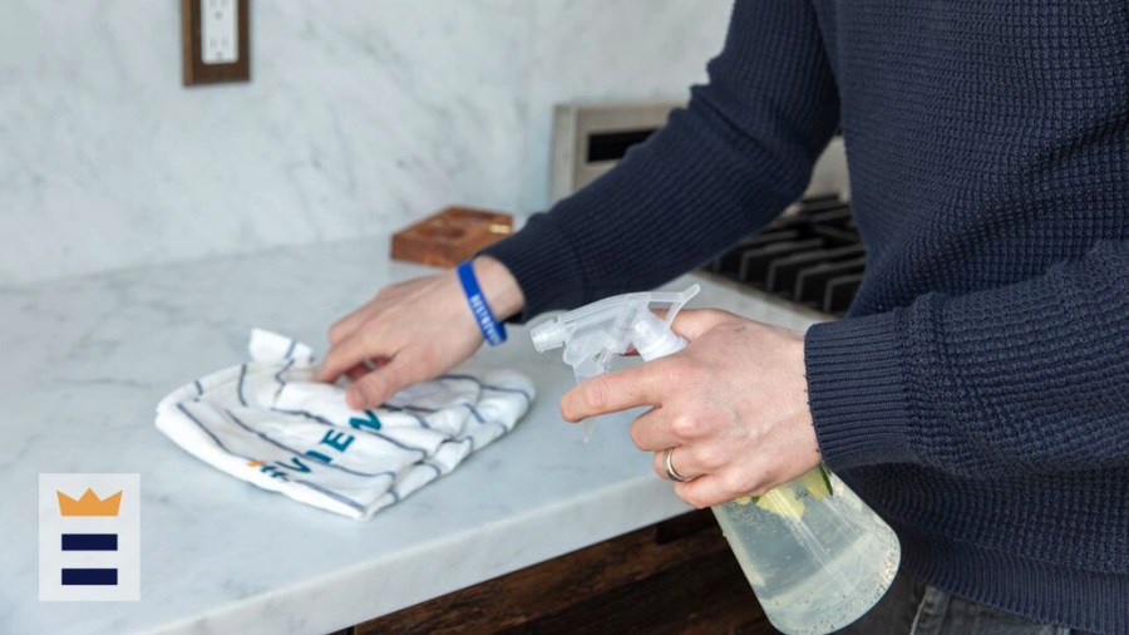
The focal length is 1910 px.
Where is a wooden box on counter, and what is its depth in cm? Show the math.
Location: (450, 236)
Edges: (392, 251), (512, 221)
Size in pixels = sqrt((512 - 392)^2 + (251 - 221)^2) = 124 px
Actual size: about 11.0 cm
Distance = focal length * actual size / size in pixels = 1910 * 11.0 / 124 = 169.4 cm
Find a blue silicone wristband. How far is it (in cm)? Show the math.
Location: (481, 306)
Edges: (462, 264), (497, 344)
Size in pixels = sqrt((497 - 462)^2 + (344 - 264)^2) = 87 px
Actual size: about 6.1 cm
Distance = focal length * actual size / size in pixels = 1910 * 6.1 / 87 = 133.9 cm
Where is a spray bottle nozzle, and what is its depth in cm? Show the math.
Location: (614, 331)
Edges: (538, 352), (700, 289)
Size in pixels = sqrt((700 - 538)^2 + (352 - 289)^2) = 174 px
Actual size: about 9.9 cm
Distance = focal length * actual size / size in pixels = 1910 * 9.9 / 174 = 108.7 cm
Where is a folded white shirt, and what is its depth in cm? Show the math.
Location: (334, 434)
Edges: (157, 423), (507, 431)
Size in pixels = sqrt((507 - 157)^2 + (431 - 423)^2) = 350 px
Actual size: about 23.6 cm
Distance = focal length * actual size / size in pixels = 1910 * 23.6 / 350 = 128.8 cm
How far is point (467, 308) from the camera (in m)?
1.316
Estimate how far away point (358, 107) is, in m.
1.702
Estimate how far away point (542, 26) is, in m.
1.829
